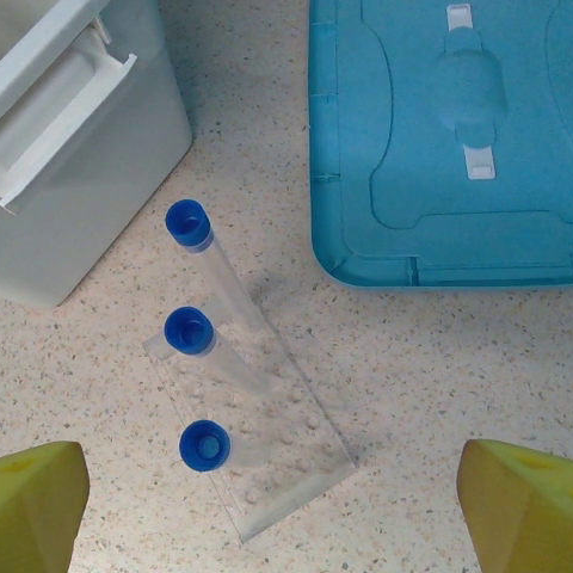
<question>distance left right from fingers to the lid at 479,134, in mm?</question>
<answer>Right 156 mm.</answer>
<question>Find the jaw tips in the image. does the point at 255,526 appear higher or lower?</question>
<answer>Lower.</answer>
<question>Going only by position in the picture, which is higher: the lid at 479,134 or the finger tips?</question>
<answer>The lid at 479,134.</answer>
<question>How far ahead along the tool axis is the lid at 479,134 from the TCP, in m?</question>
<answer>0.29 m.</answer>
